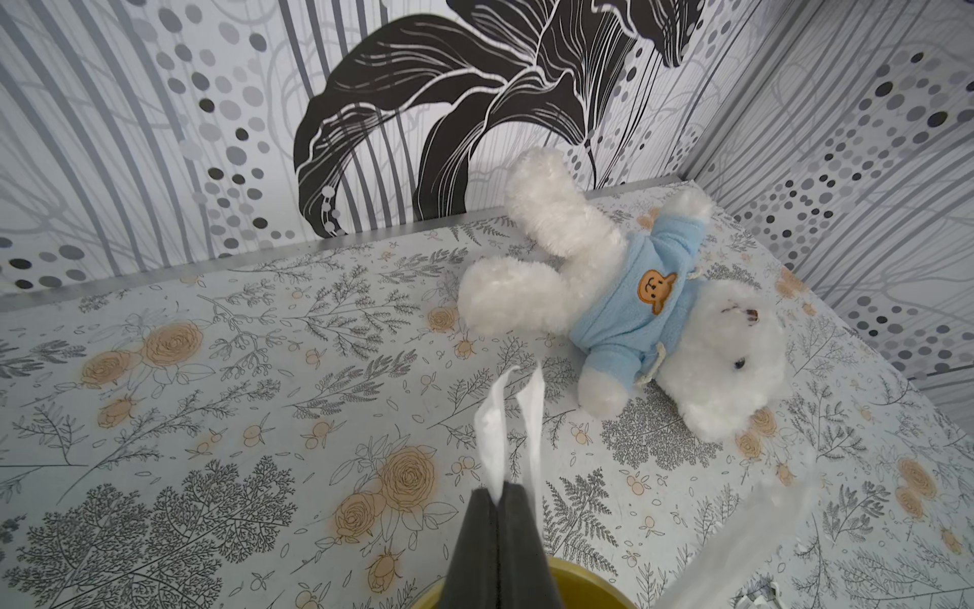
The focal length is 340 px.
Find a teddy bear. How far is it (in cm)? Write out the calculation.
Position in the image: (667, 326)
Endpoints: (481, 259), (784, 339)
Span in the image = √((784 − 481)² + (339 − 259)²) = 313 px
Actual span ≈ 27.6 cm
Depth = focal length × actual span / span in the image = 340 × 27.6 / 313 = 30.0 cm
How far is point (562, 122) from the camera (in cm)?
44.8
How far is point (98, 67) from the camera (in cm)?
22.7
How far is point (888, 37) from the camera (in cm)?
44.0
